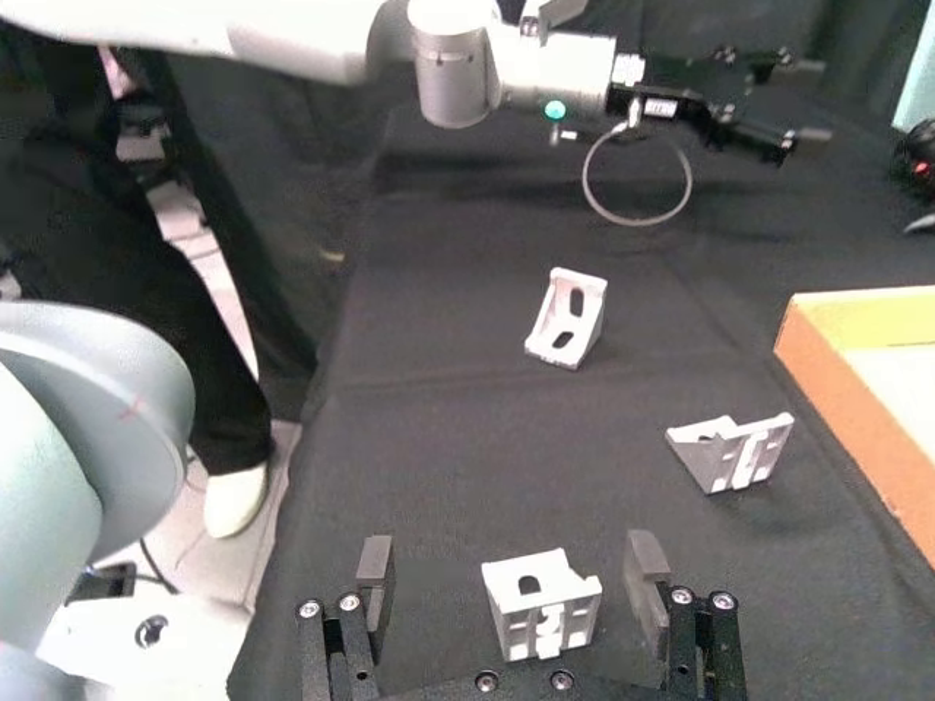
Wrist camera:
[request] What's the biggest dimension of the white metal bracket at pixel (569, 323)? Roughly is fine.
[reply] 6 centimetres
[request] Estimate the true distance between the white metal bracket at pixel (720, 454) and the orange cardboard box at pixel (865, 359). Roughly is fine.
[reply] 16 centimetres
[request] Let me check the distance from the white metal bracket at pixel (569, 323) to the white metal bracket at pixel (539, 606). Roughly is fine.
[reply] 21 centimetres
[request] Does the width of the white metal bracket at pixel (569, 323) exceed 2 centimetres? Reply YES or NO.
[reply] YES
